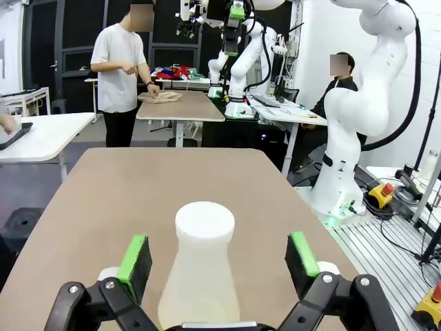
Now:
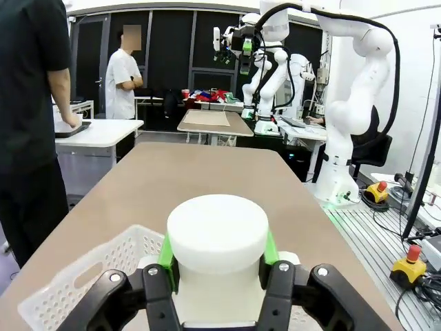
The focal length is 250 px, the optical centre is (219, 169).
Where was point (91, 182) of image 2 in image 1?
[49, 180]
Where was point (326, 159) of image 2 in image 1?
[329, 164]
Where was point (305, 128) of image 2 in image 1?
[280, 108]
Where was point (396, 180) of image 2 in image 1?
[397, 177]
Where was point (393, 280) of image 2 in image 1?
[414, 319]
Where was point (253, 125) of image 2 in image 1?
[223, 107]
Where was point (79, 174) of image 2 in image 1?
[36, 171]
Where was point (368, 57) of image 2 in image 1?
[383, 37]
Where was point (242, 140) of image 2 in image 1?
[211, 124]
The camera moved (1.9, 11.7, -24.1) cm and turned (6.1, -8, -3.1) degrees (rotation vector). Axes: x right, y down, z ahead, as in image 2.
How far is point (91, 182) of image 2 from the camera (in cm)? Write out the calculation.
Match in image 1: (49, 180)
Lens distortion: too large to triangulate
Estimated depth ≈ 260.0 cm
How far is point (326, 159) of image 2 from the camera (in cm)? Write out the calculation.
Match in image 1: (329, 164)
Lens distortion: too large to triangulate
Estimated depth ≈ 89.5 cm
